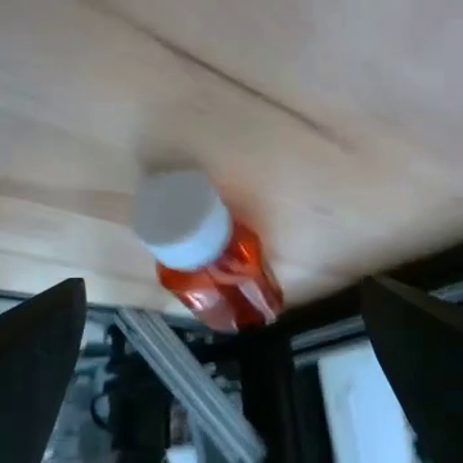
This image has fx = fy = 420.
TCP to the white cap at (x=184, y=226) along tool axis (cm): 2.9
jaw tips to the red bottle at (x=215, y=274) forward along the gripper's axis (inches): 1.8
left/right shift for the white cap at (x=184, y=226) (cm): left by 1.4
